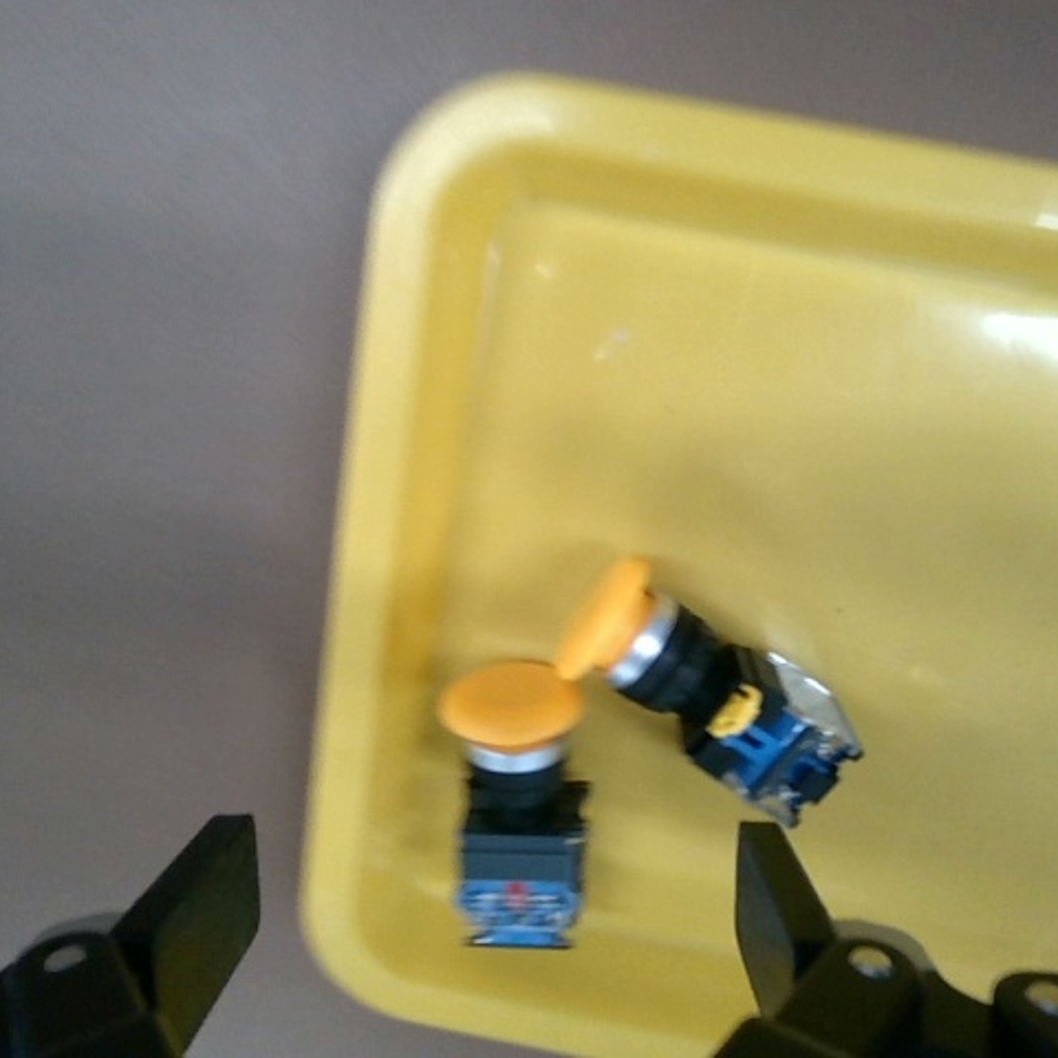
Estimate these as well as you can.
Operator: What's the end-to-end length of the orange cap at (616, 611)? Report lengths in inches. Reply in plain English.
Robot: I'd put the orange cap at (616, 611) at 1.4 inches.
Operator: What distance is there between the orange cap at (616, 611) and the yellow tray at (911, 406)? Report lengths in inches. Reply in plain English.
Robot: Around 3.8 inches, point to point.
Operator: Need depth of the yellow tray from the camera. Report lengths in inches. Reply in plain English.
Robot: 8.9 inches.
